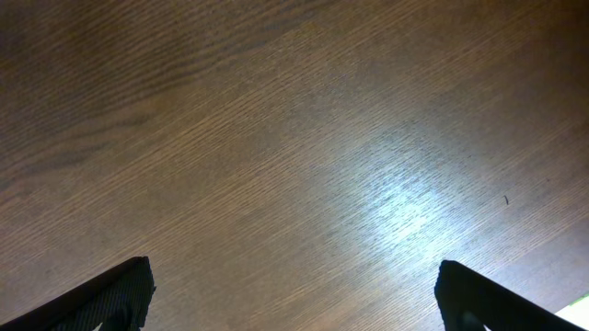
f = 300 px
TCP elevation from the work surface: 13.8cm.
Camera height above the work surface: 22.0cm.
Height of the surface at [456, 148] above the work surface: 0.0cm.
